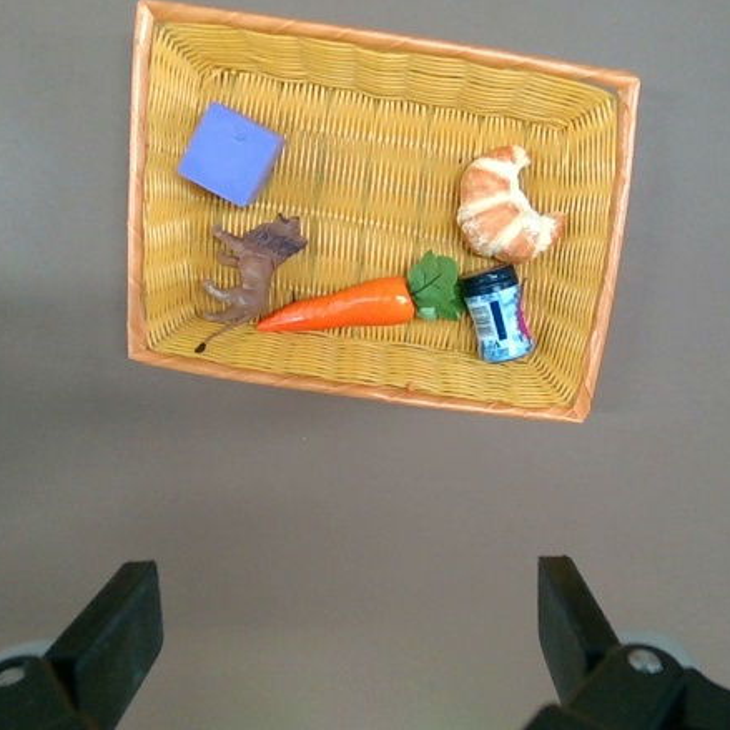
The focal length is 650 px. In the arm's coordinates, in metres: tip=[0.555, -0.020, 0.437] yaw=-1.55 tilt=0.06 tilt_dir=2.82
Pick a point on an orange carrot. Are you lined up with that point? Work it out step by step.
Orange carrot: at (381, 301)
Where the gripper would land: (386, 323)
Offset right in the picture ≈ -0.003 m
Offset up in the picture ≈ 0.019 m
Picture right, in the arm's axes = (cos(yaw), sin(yaw)) = (cos(-1.55), sin(-1.55)) = (0.021, -1.000)
Picture up, in the arm's axes = (-sin(yaw), cos(yaw)) = (1.000, 0.021)
Move = offset right · picture right + offset up · picture up = -0.003 · (0.021, -1.000) + 0.019 · (1.000, 0.021) = (0.019, 0.003) m
Target = tip + move = (0.555, -0.020) + (0.019, 0.003) = (0.574, -0.017) m
Length of the move = √(0.019² + 0.003²) = 0.019 m
Lined up (within 0.02 m)? 0.019 < 0.02, so yes
